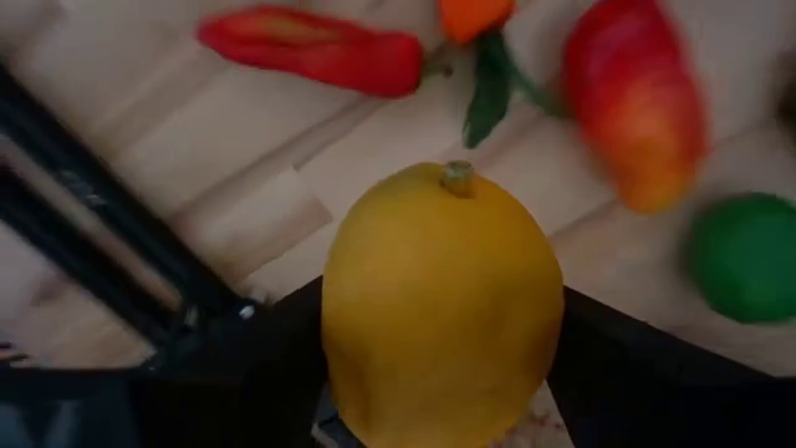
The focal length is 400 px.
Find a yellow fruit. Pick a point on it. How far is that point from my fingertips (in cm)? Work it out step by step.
Where the fingertips would meet: at (438, 298), depth ≈ 11.0 cm
Yellow fruit: at (438, 305), depth ≈ 7.6 cm
Forward = object depth - fingertip depth = 7.6 - 11.0 = -3.4 cm
Right of the fingertips ≈ -0.3 cm
Down from the fingertips ≈ -0.4 cm
Straight-line distance = sqrt(forward^2 + right^2 + down^2) = sqrt((-3.4)^2 + (-0.3)^2 + (-0.4)^2) = 3.4 cm
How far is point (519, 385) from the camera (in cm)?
8.4
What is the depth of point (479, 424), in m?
0.084
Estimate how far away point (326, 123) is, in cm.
25.4
